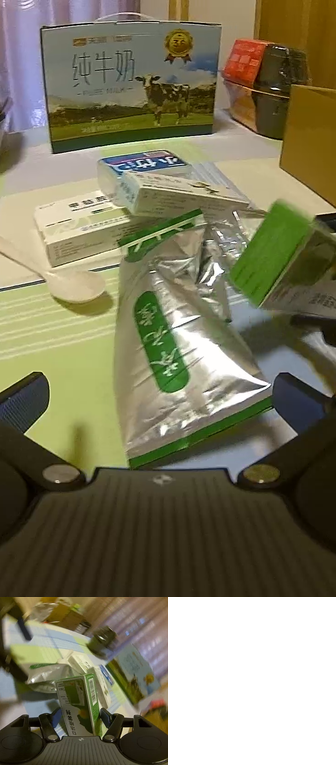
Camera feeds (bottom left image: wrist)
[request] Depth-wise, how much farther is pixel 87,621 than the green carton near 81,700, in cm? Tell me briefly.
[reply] That's about 143.0 cm.
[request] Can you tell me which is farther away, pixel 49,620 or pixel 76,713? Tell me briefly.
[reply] Pixel 49,620, by depth.
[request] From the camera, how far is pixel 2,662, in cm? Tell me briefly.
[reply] Somewhere near 8.6 cm.
